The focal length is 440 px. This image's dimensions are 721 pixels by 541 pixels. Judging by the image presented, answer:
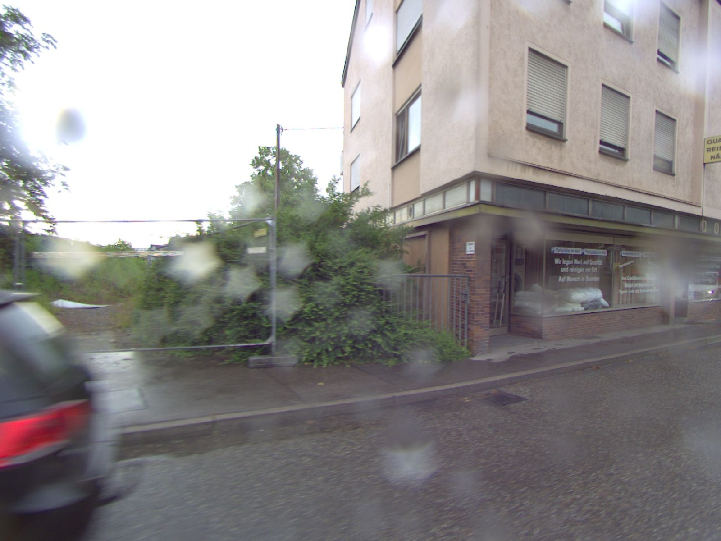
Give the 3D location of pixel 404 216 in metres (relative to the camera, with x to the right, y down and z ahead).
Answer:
(1.11, -1.32, 11.21)

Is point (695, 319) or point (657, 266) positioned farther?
point (695, 319)

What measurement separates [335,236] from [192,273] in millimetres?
2440

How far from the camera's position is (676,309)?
13.6 meters

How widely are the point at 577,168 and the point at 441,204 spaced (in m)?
3.25

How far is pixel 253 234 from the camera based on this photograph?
7.07m

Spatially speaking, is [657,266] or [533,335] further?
[657,266]

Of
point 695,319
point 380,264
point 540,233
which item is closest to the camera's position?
point 380,264

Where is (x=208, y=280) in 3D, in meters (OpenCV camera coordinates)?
(-2.47, 0.15, 7.29)

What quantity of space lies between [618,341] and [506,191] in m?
4.10

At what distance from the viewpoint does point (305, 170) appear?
30.5ft

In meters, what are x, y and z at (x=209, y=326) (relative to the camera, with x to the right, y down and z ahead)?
(-2.46, 0.88, 7.29)

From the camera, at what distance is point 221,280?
7.30 meters

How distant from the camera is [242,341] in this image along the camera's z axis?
6527mm

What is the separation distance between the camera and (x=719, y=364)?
24.1 feet

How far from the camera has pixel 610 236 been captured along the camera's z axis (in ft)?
35.3

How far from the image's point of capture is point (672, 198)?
38.8ft

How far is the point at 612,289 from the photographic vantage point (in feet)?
40.0

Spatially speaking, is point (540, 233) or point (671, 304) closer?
point (540, 233)

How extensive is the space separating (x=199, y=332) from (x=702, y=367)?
8.17m

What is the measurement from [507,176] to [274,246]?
432 cm

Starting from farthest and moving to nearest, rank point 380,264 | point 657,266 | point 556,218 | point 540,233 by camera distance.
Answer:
point 657,266 → point 540,233 → point 556,218 → point 380,264

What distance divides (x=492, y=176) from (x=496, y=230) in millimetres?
1975
